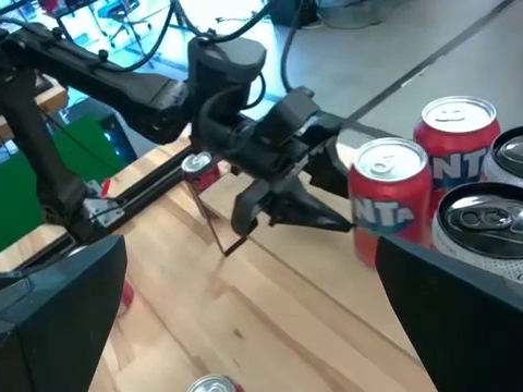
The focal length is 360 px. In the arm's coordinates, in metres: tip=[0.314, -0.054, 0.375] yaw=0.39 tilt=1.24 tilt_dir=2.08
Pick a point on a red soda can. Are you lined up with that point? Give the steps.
Red soda can: at (389, 181)
Spot straight below the gripper: below the image
Error right in the image: about 0.080 m
Error up in the image: about 0.141 m
Image right, in the arm's axes = (cos(yaw), sin(yaw)) = (cos(0.39), sin(0.39)) = (0.925, 0.380)
Image up, in the arm's axes = (-sin(yaw), cos(yaw)) = (-0.380, 0.925)
Move = error right * image right + error up * image up = 0.080 * (0.925, 0.380) + 0.141 * (-0.380, 0.925) = (0.020, 0.161) m
New position = tip + move = (0.314, -0.054) + (0.020, 0.161) = (0.334, 0.107) m
Distance to move = sqrt(0.020^2 + 0.161^2) = 0.162 m
Lined up (within 0.02 m)? 0.162 >= 0.02, so no
